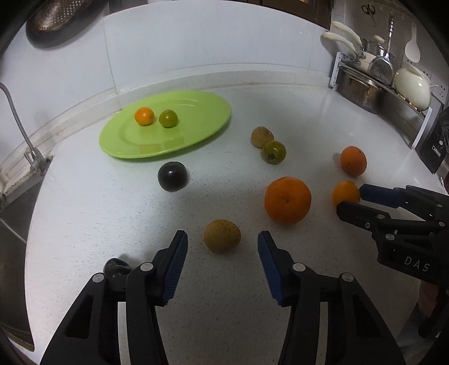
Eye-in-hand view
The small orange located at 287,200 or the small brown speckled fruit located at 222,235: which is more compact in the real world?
small brown speckled fruit

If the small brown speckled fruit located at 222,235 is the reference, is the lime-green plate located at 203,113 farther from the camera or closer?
farther

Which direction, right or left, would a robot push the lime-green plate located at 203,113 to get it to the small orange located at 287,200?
right

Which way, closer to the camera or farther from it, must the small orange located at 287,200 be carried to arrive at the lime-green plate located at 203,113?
farther

